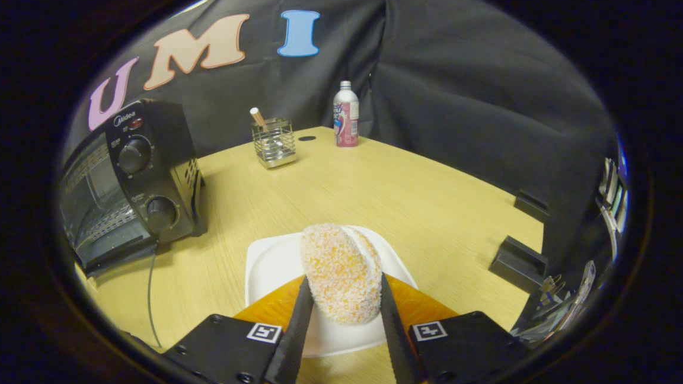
What's the range from the camera to the bottle at [346, 114] in centimetres? Return JSON. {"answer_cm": 44.4}
What's the depth to the light wooden table at [379, 188] in centimetres? Return JSON. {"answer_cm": 29.7}
Tell me the distance from the viewpoint to the white plate at [272, 264]. Answer in centimetres. Return JSON. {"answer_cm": 15.8}
Estimate depth: the spot at pixel [377, 195]. Answer in centimetres. Return JSON. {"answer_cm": 28.0}
How much larger is the depth of the spot at pixel [321, 201] than that of the spot at pixel [315, 336] in centimetres? Return JSON. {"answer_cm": 17.9}
